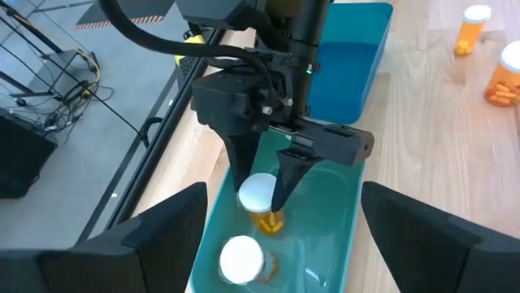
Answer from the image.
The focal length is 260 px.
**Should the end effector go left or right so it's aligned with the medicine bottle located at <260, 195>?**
left

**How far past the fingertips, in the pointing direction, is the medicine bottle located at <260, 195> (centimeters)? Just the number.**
13.8

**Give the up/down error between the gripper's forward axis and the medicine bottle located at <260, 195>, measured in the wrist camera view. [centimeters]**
down: 8.0

